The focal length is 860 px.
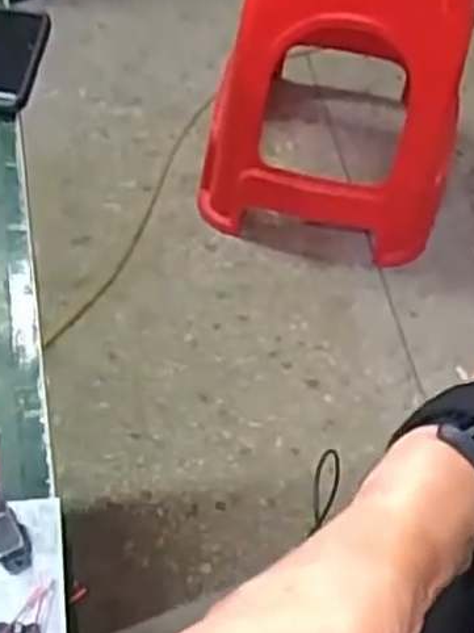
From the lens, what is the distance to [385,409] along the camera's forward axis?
3.938 feet

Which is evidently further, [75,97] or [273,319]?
[75,97]

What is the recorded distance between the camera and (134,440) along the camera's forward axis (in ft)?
3.788

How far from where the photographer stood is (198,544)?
1080 mm

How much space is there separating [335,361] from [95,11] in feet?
2.846

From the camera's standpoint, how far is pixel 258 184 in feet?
4.184

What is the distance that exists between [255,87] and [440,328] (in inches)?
17.29

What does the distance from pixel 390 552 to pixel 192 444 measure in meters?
0.915

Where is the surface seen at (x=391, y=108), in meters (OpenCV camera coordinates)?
(0.246, -0.327, 1.480)

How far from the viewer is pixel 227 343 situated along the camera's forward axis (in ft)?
4.126

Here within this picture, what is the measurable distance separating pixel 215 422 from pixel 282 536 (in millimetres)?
185

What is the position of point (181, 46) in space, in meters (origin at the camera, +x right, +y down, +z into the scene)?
(-0.097, -0.445, 1.530)

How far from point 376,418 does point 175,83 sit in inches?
25.83

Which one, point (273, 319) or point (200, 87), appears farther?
point (200, 87)

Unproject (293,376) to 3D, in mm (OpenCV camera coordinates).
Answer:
(78, 87, 1221)

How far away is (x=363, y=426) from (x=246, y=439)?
0.161 meters

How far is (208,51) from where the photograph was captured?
1544 millimetres

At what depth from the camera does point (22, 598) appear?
309mm

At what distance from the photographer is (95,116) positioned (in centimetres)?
144.9

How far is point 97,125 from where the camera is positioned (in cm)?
145.0
